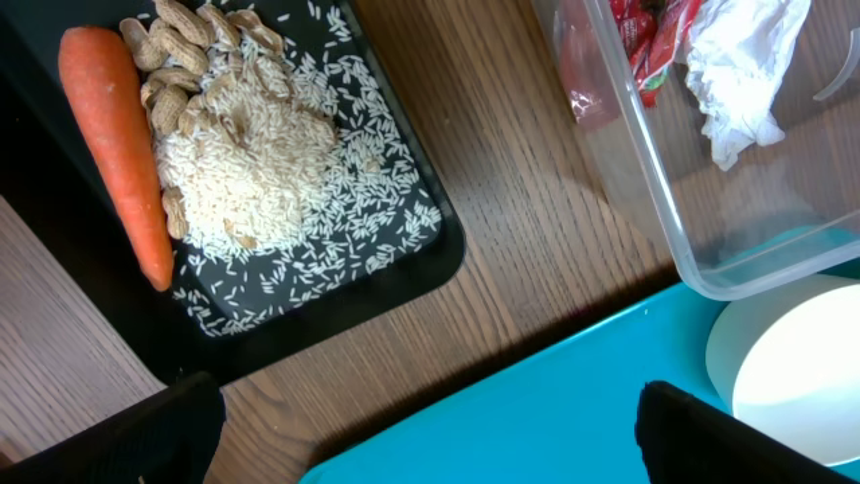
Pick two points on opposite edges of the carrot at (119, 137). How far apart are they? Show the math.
Real size: about 13.3 cm
Opposite edges: (83, 28), (169, 286)
Size in pixels = sqrt((169 - 83)^2 + (286 - 28)^2) = 272 px
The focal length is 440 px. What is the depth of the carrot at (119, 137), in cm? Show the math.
Distance = focal length * real size / size in pixels = 440 * 13.3 / 272 = 21.5 cm
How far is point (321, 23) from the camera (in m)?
0.218
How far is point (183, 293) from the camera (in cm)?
26.2
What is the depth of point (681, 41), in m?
0.208
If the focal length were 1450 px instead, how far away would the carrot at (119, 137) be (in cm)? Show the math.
Distance = focal length * real size / size in pixels = 1450 * 13.3 / 272 = 70.9 cm
